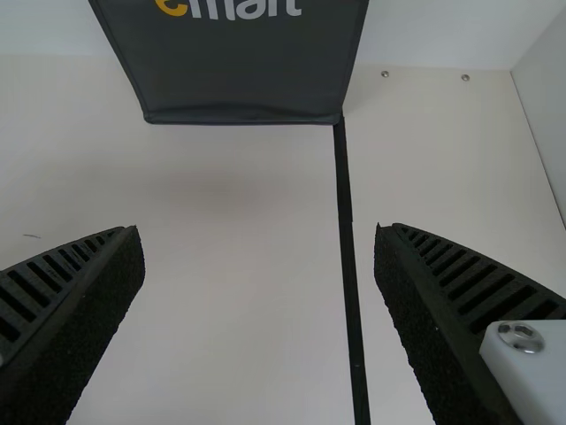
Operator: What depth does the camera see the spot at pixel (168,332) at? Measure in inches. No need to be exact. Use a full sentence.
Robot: The camera is separated from the spot at pixel (168,332) by 16 in.
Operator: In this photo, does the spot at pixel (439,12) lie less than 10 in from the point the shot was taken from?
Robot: no
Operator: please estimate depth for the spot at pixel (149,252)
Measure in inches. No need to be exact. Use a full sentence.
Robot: The estimated depth of the spot at pixel (149,252) from the camera is 17 in.
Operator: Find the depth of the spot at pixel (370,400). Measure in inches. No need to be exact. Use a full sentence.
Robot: Relative to the camera, the spot at pixel (370,400) sits at a depth of 15 in.
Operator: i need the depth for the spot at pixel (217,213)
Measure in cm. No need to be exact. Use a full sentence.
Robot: The distance from the camera to the spot at pixel (217,213) is 47 cm.
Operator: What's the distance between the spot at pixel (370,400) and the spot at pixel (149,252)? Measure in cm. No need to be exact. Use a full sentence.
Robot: The real-world distance between the spot at pixel (370,400) and the spot at pixel (149,252) is approximately 31 cm.
